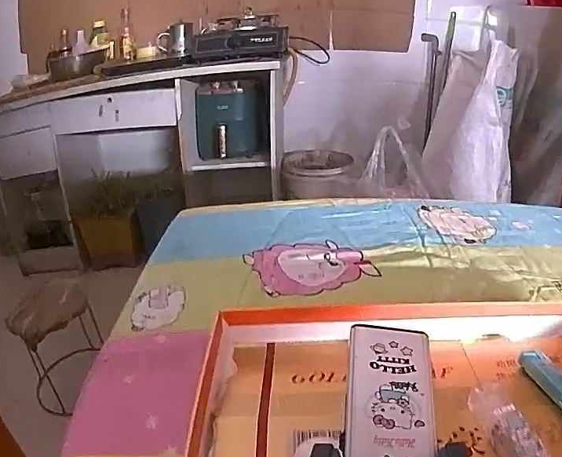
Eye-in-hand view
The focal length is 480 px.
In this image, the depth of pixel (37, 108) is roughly 1.61 m.
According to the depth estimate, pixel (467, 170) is 1.38 m from the camera.
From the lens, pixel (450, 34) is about 1.89 m away.
